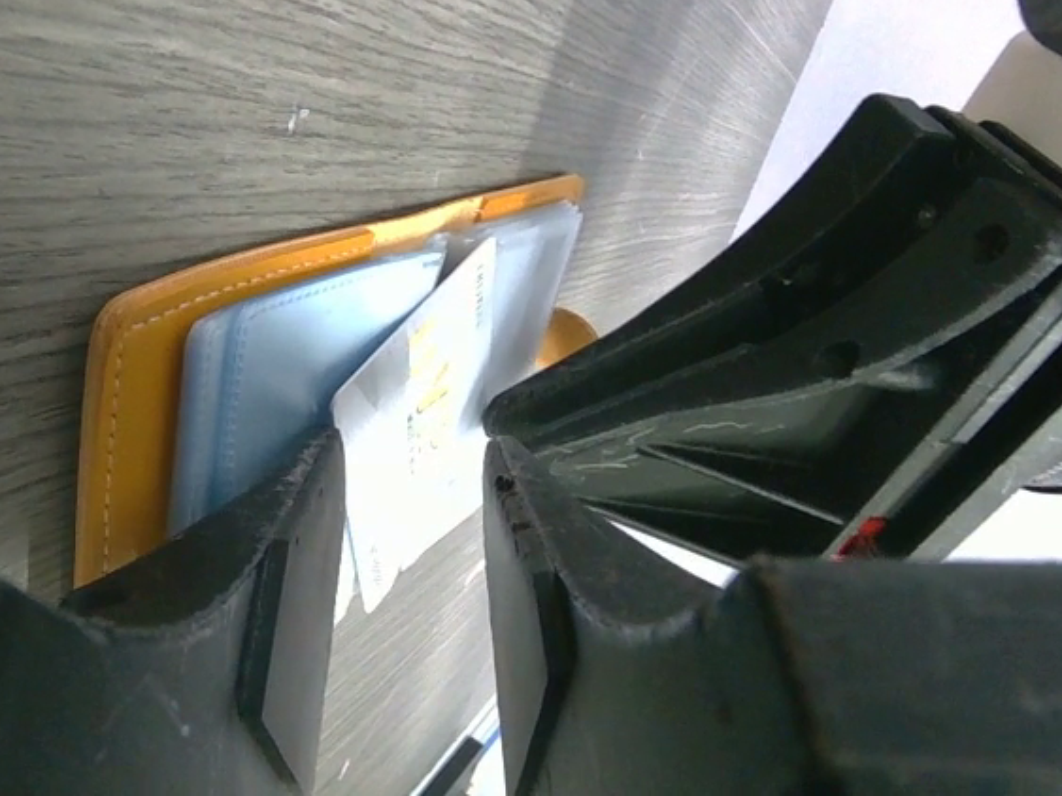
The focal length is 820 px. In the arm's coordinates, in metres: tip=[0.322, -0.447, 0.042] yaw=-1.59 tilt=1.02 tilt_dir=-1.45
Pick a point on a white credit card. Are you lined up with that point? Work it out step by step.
White credit card: pixel (408, 419)
Spot straight below the gripper: (353, 419)
Gap right in the picture ~ 0.018 m
Gap up in the picture ~ -0.017 m
Picture right, in the arm's axes = (cos(yaw), sin(yaw)) = (cos(-1.59), sin(-1.59)) = (-0.019, -1.000)
Picture up, in the arm's axes = (-sin(yaw), cos(yaw)) = (1.000, -0.019)
Move = gap right * picture right + gap up * picture up = 0.018 * (-0.019, -1.000) + (-0.017) * (1.000, -0.019) = (-0.017, -0.018) m
Goal = tip + move = (0.322, -0.447) + (-0.017, -0.018) = (0.305, -0.465) m
Distance to move = sqrt((-0.017)**2 + (-0.018)**2) = 0.025 m
Lined up (within 0.02 m)? 0.025 >= 0.02, so no
